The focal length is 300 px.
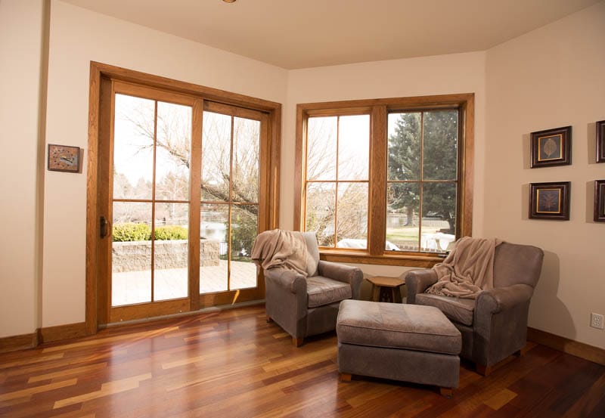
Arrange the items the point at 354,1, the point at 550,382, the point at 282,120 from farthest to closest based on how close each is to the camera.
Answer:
the point at 282,120
the point at 354,1
the point at 550,382

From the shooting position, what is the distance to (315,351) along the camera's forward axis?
254 cm

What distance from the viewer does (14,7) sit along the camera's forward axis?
7.86 ft

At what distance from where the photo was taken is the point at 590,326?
2.51 meters

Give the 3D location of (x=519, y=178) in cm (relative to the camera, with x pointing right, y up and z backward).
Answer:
(220, 31, -302)

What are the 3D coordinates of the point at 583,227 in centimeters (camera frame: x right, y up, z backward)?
(241, -16, -256)

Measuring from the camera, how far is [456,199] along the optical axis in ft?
11.5

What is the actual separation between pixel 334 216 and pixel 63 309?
290cm

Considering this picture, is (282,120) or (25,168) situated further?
(282,120)

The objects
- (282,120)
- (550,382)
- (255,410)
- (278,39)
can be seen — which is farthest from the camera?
(282,120)

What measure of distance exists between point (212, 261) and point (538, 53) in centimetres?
398

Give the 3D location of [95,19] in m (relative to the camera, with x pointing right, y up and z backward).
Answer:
(-1.90, 1.74, -2.74)

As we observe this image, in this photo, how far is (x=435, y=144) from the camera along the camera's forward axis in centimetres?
354

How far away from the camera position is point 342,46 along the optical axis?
3.26m

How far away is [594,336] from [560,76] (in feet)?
7.48

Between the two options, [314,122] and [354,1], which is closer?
[354,1]

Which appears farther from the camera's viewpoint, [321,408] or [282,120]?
[282,120]

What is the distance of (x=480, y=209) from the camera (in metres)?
3.33

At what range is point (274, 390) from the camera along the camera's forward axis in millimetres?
1958

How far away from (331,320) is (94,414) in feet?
6.00

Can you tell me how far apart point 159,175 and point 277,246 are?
1.46 m

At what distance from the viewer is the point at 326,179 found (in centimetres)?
383

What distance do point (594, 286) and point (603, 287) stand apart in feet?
0.16
